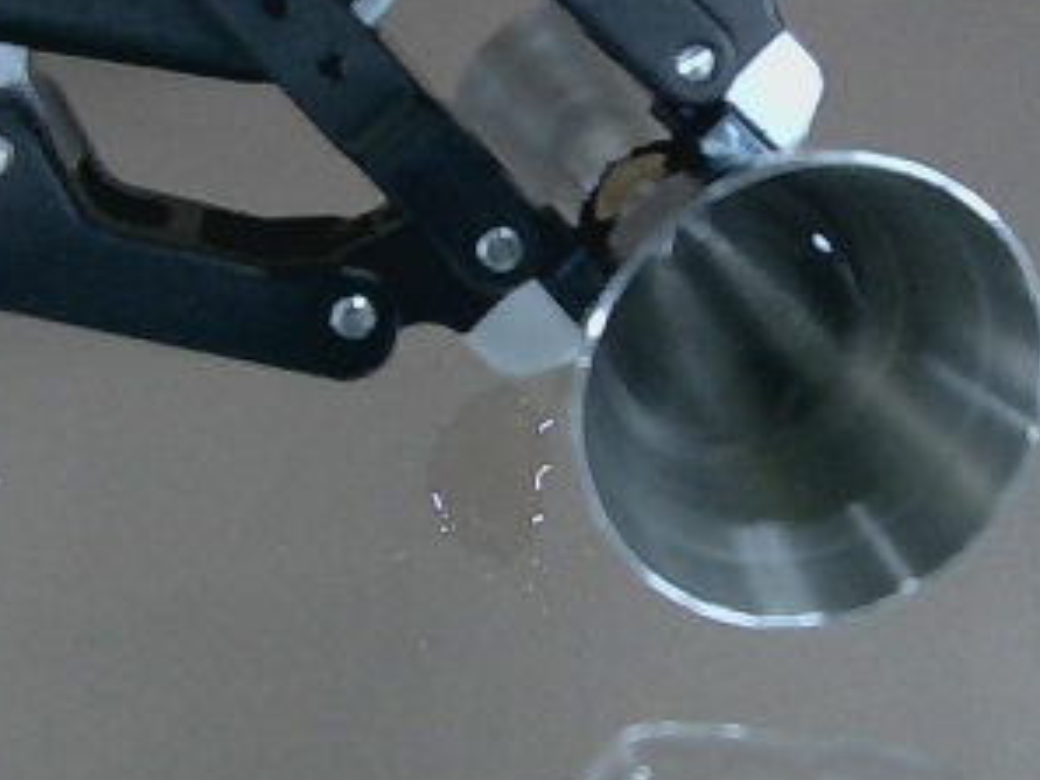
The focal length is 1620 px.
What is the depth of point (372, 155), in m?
0.187
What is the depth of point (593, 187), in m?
0.214
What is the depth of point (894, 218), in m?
0.165
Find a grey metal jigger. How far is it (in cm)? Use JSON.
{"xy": [817, 369], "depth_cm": 18.1}
